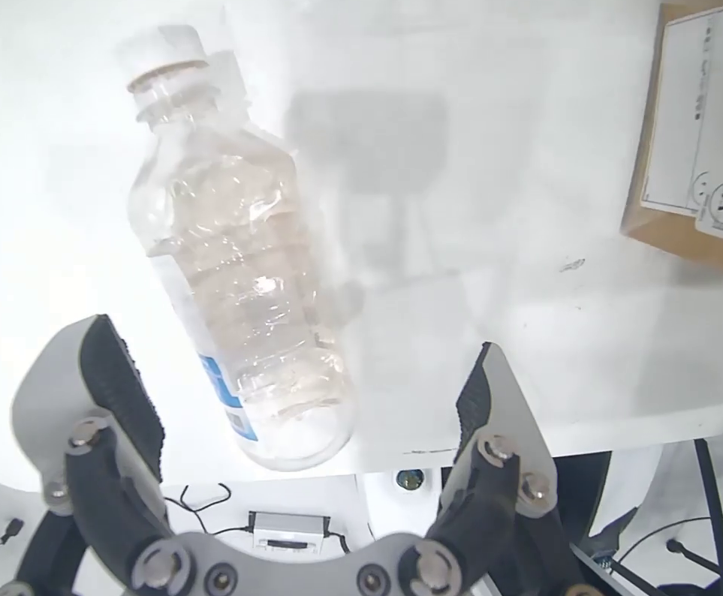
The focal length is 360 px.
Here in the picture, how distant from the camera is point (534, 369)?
0.236 m

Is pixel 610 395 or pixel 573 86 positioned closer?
pixel 573 86

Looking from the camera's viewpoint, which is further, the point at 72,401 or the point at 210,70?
the point at 210,70

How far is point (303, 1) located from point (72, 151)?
120 millimetres

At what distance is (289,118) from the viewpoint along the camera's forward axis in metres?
0.159

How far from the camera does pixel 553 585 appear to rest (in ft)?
0.241

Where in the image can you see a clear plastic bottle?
(237,303)

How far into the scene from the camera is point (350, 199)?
0.582ft

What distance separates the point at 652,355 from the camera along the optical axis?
0.792ft

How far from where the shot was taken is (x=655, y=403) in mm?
260

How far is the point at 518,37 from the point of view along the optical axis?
160 mm

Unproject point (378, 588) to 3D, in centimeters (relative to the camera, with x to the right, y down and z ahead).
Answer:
(0.3, 5.0, 5.7)

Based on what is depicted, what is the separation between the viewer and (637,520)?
54.30 inches

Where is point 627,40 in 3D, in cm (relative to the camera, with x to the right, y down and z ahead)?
(11.2, -10.9, 16.6)

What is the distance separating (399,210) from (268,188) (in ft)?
0.210

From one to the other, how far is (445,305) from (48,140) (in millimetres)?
214

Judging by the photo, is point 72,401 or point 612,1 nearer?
point 72,401

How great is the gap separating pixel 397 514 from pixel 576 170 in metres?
0.709
